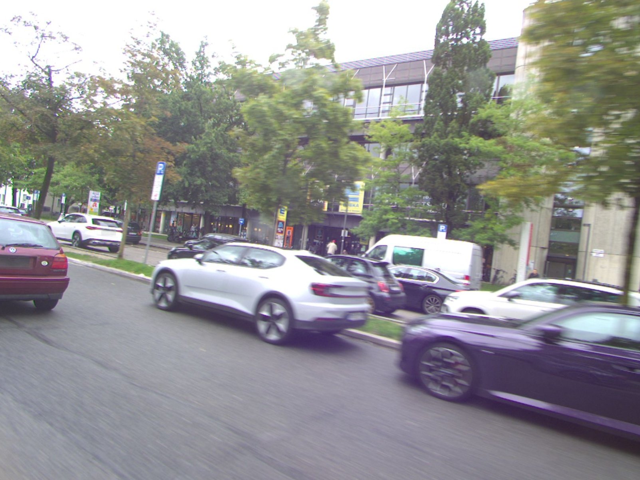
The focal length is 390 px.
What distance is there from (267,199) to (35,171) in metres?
52.3

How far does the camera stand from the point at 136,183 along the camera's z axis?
46.1 ft

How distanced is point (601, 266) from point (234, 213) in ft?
117

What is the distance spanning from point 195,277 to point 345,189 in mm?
4121

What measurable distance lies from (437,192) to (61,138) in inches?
792

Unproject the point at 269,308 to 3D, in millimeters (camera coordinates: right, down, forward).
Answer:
(-795, 1038, 6271)

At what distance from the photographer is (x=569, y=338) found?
4.12 meters

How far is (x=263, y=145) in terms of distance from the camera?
10.00 metres

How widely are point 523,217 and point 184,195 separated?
92.3ft

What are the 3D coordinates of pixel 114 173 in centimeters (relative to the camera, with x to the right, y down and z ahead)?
(-756, -237, 1520)

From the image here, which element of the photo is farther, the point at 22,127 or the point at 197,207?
the point at 197,207

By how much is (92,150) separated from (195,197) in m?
19.4

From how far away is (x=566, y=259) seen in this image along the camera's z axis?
2694cm

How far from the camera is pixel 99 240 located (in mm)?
18939

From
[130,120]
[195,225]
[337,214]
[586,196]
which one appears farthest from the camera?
[195,225]

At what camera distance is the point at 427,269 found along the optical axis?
1529 centimetres

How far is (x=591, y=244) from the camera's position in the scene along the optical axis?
25425 millimetres

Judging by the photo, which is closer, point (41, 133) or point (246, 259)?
point (246, 259)

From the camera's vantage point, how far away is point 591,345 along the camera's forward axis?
151 inches

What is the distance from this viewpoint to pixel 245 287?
662 cm

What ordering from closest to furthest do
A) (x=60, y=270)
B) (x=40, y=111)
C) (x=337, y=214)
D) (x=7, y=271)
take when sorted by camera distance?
(x=7, y=271) < (x=60, y=270) < (x=40, y=111) < (x=337, y=214)

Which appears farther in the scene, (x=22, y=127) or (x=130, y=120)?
(x=22, y=127)

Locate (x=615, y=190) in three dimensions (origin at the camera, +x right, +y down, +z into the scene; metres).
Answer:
(4.42, -0.72, 5.64)
